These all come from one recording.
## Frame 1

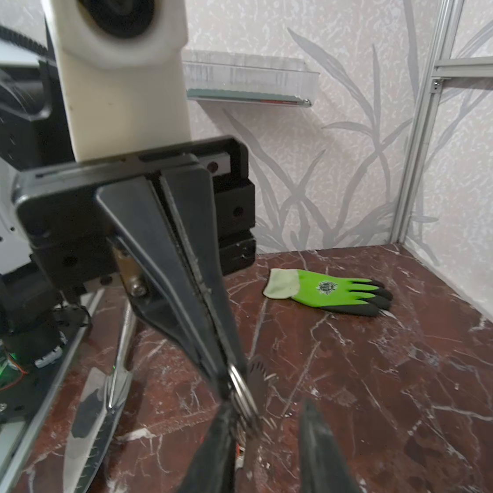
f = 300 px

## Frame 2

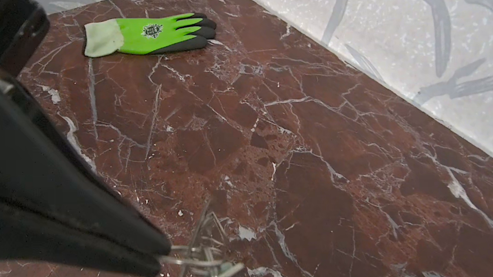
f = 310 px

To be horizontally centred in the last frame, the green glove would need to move right.
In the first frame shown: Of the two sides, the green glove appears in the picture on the right.
